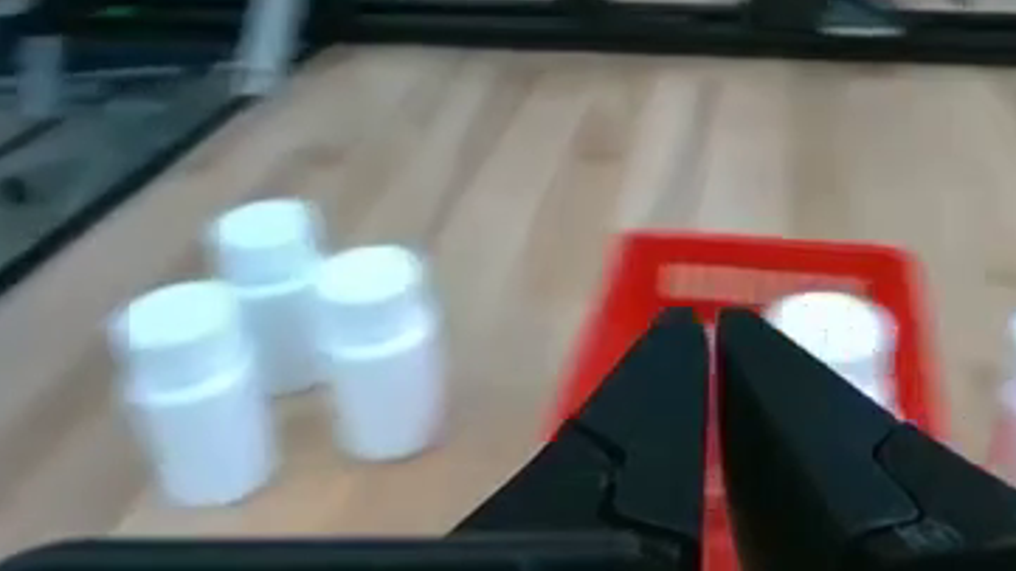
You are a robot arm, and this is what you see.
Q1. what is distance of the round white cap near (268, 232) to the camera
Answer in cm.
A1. 34.6 centimeters

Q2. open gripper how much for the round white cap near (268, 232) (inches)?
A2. 1.5 inches

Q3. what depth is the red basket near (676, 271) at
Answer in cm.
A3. 36.7 centimeters

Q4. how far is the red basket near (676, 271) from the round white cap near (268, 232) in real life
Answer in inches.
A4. 6.2 inches

